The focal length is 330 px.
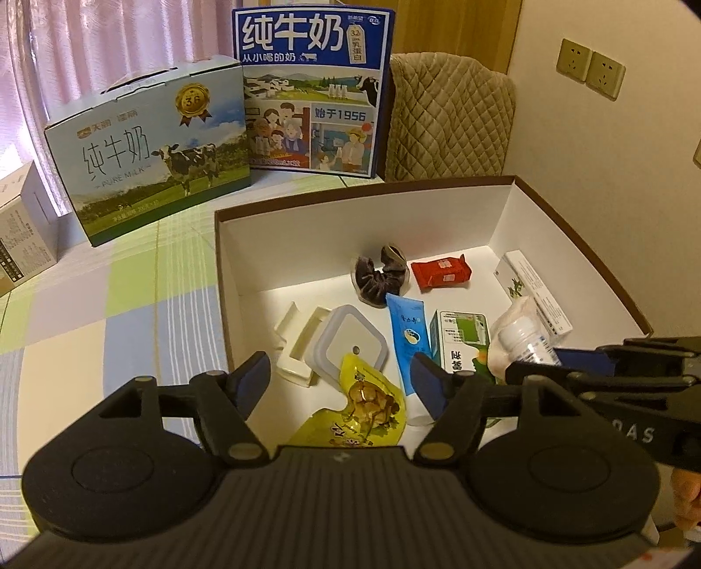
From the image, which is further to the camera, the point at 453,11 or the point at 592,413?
the point at 453,11

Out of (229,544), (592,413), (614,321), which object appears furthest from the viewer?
(614,321)

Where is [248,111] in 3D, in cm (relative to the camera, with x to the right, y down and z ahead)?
(-14.5, -26.0, 44.8)

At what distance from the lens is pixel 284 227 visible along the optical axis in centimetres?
29.9

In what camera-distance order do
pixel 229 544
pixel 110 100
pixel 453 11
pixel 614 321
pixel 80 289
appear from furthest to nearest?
pixel 453 11 → pixel 80 289 → pixel 110 100 → pixel 614 321 → pixel 229 544

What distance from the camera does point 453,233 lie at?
384 millimetres

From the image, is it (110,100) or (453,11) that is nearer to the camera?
(110,100)

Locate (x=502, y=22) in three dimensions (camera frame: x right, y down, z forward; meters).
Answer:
(0.385, -0.613, 0.530)

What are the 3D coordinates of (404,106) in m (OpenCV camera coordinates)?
(0.117, -0.325, 0.549)

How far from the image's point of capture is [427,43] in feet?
1.715

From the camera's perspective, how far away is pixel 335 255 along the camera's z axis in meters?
0.348

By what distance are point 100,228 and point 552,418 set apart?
1.695 ft

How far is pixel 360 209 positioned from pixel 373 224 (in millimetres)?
26

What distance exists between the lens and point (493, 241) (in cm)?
41.9

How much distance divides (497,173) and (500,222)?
504 mm

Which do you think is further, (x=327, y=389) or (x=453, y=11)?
(x=453, y=11)

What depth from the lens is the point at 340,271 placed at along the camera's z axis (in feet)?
1.209

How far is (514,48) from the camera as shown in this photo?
1.950 feet

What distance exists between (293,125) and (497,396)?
0.481 m

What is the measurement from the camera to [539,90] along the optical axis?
0.597 m

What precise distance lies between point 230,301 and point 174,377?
119mm

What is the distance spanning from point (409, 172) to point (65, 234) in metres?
0.669

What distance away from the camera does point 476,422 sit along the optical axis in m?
0.071
